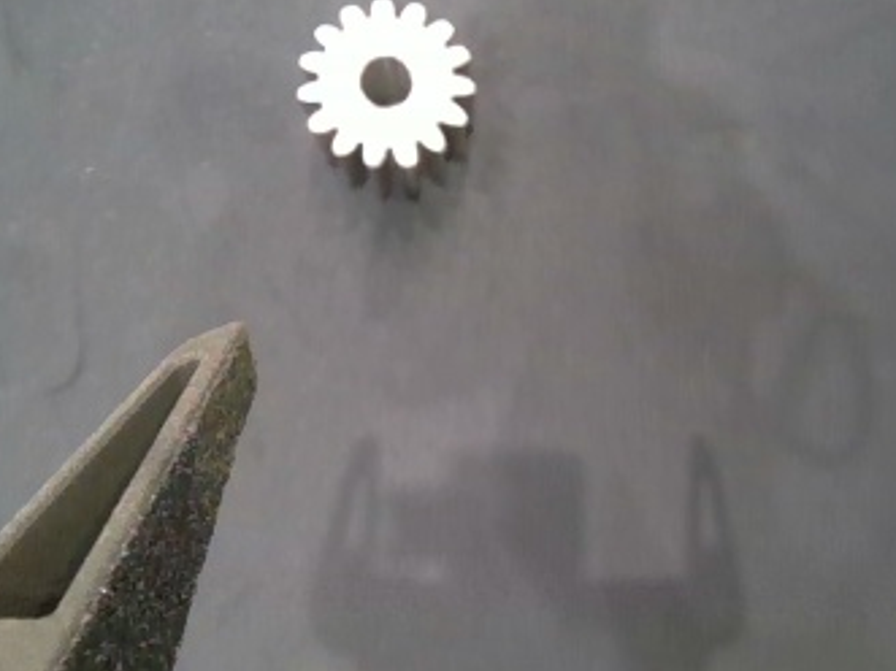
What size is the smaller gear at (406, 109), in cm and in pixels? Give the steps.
Physical size ≈ 5.3 cm
Edges: (332, 24), (450, 159)
Apparent size = √((450 − 332)² + (159 − 24)²) = 179 px
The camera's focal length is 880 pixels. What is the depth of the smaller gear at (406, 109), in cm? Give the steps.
Depth = focal length × physical size ÷ apparent size = 880 × 5.3 ÷ 179 = 26.1 cm
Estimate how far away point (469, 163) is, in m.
0.286
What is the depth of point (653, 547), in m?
0.281
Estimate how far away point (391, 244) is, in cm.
28.3
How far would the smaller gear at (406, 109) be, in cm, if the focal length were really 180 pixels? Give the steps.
Depth = focal length × physical size ÷ apparent size = 180 × 5.3 ÷ 179 = 5.3 cm
